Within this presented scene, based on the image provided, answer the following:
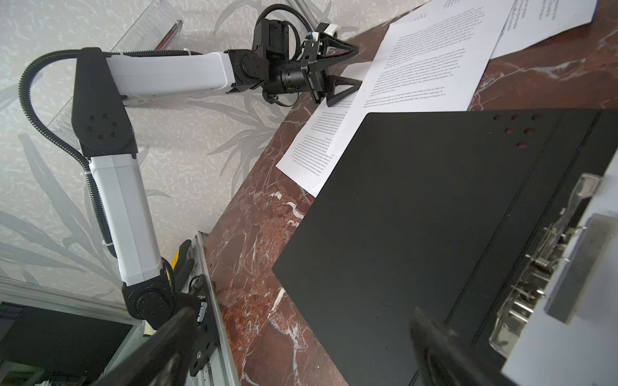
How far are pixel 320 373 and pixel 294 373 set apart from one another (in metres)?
0.037

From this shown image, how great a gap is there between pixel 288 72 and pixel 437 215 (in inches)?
14.46

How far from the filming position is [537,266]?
161 mm

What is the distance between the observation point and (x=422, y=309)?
0.195 metres

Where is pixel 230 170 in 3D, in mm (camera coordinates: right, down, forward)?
(-231, -74, 715)

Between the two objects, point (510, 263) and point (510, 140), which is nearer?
point (510, 263)

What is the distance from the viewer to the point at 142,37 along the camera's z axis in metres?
0.452

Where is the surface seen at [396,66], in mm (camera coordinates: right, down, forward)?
(175, -221, 401)

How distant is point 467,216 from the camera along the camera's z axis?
0.205 m

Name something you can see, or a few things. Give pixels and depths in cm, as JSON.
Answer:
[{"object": "metal clip", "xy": [535, 264], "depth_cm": 16.1}]

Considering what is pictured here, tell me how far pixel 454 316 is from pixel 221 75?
445mm

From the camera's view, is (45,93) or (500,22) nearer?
(500,22)

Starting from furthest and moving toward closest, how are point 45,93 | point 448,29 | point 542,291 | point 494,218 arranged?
1. point 45,93
2. point 448,29
3. point 494,218
4. point 542,291

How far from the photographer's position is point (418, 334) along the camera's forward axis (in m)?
0.088

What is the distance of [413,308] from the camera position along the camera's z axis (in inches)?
7.85

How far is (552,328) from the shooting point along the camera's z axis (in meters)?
0.139

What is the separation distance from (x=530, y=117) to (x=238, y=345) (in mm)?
446

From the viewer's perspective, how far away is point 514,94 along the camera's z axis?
23.2 cm
